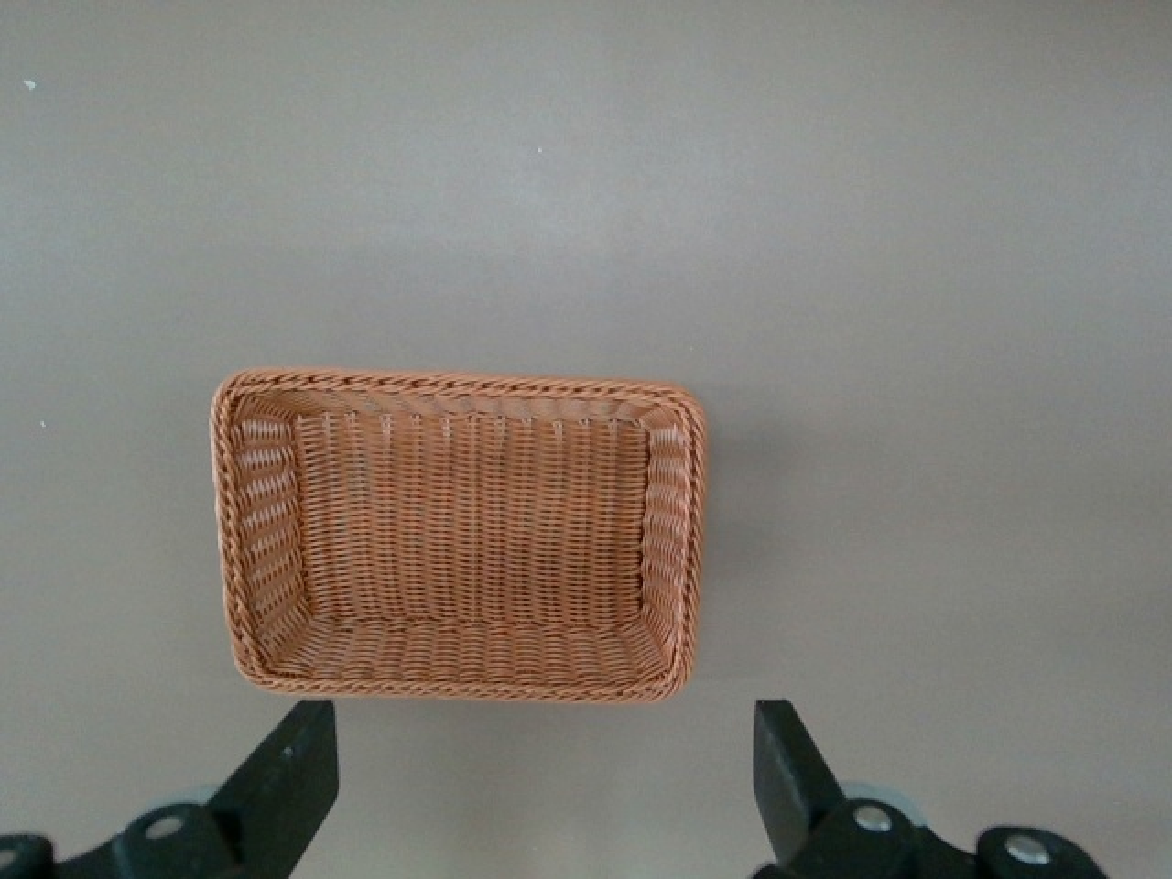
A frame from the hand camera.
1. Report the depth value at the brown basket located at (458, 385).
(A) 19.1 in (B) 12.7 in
(A) 19.1 in
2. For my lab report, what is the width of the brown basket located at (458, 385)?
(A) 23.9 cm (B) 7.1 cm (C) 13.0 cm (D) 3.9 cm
(A) 23.9 cm
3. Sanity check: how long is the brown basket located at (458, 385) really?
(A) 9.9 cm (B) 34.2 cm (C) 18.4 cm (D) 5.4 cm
(B) 34.2 cm
